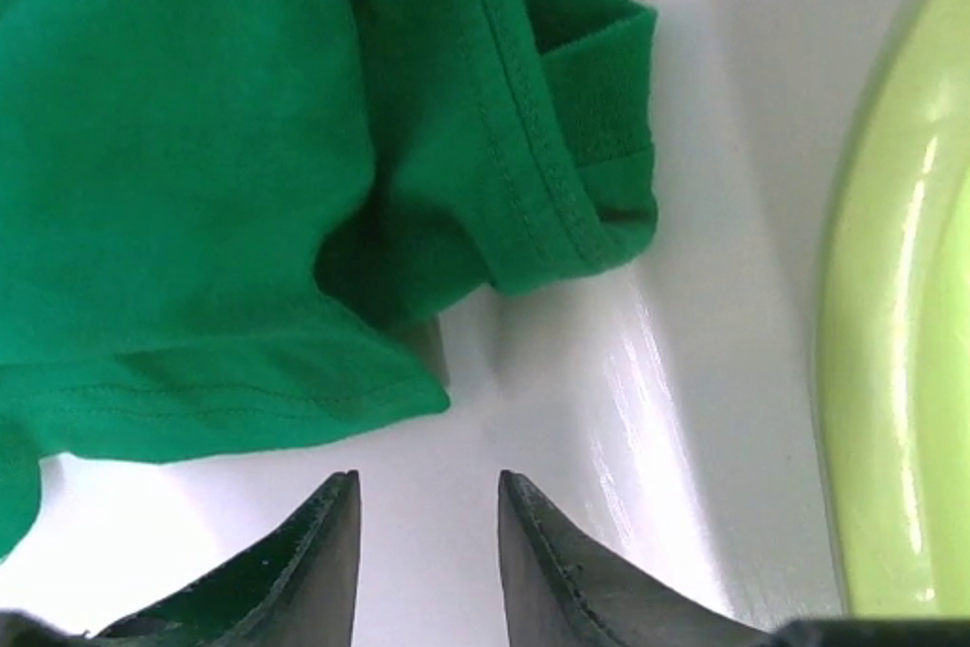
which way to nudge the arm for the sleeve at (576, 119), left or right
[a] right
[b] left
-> [a] right
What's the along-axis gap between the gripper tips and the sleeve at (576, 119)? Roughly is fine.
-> 0.04m
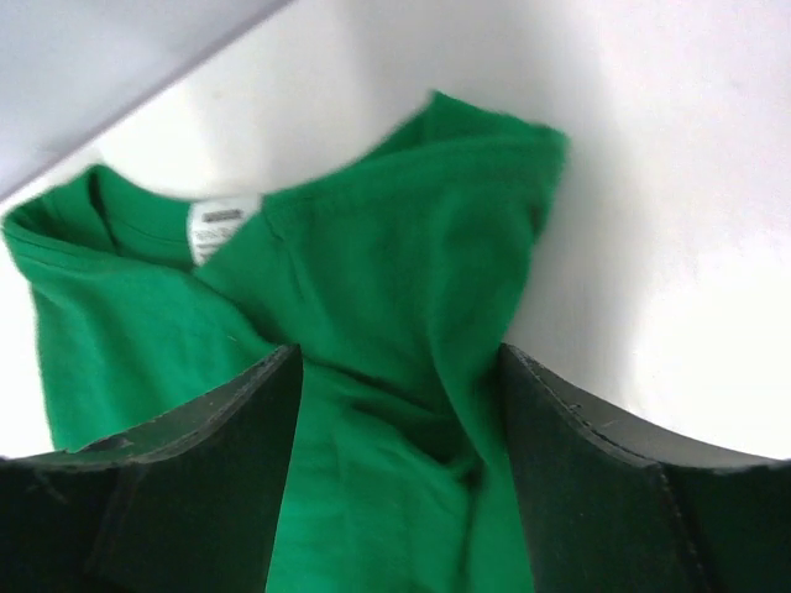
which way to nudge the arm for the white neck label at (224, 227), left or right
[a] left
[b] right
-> [a] left
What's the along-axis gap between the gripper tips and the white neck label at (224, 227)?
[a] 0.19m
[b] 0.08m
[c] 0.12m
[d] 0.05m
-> [b] 0.08m
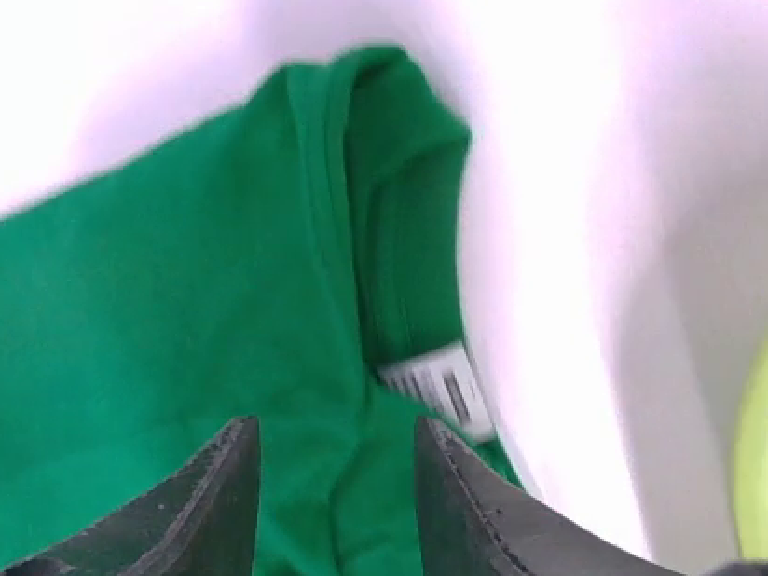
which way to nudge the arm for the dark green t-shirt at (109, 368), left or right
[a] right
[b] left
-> [b] left
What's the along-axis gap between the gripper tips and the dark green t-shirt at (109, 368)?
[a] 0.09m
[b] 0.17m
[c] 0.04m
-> [a] 0.09m
